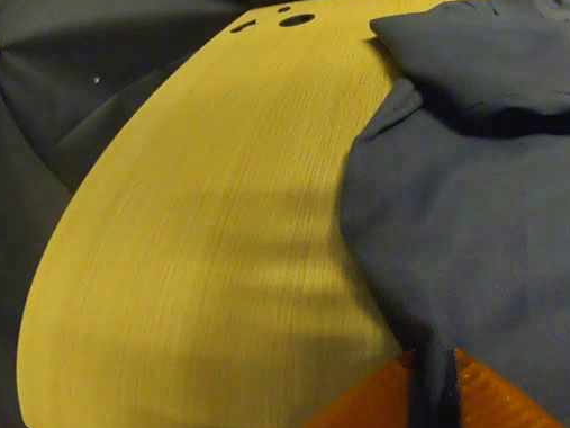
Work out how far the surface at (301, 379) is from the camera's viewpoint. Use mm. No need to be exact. Looking through the camera, the surface at (301, 379) is about 146 mm away.
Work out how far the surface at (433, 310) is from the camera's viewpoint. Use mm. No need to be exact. Looking through the camera, the surface at (433, 310) is about 140 mm away.
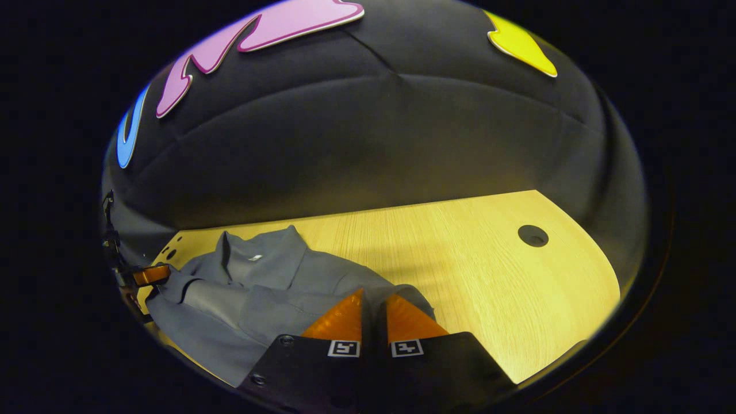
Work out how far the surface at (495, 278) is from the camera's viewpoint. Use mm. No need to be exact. Looking through the camera, the surface at (495, 278) is about 158 mm away.
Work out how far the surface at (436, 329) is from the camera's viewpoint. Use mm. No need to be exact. Looking through the camera, the surface at (436, 329) is about 75 mm away.
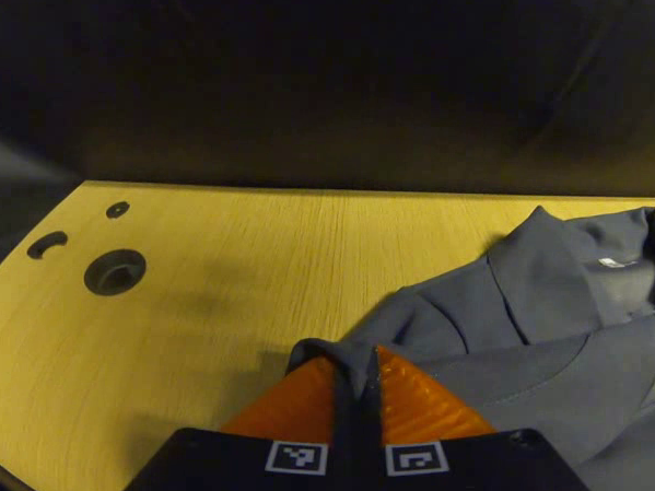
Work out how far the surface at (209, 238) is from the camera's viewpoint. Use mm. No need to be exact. Looking through the camera, the surface at (209, 238) is about 264 mm away.
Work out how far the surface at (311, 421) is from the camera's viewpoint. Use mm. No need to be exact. Looking through the camera, the surface at (311, 421) is about 96 mm away.
